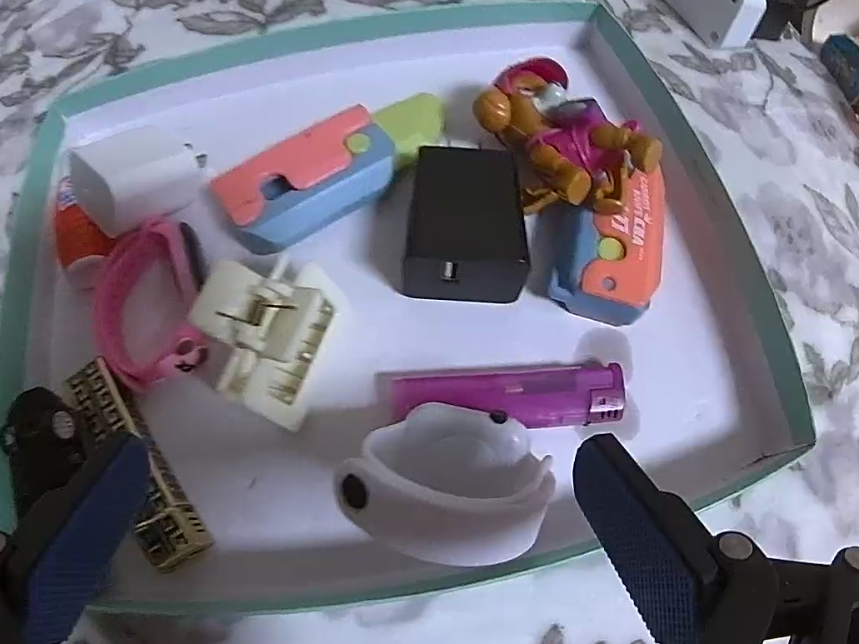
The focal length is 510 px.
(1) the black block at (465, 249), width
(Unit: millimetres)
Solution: 39 mm.
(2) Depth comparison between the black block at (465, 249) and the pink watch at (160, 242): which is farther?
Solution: The pink watch.
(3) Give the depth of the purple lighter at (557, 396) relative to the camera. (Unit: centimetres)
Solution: 15.5 cm.
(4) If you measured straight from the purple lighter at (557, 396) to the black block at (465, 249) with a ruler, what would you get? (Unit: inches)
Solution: 2.2 in.
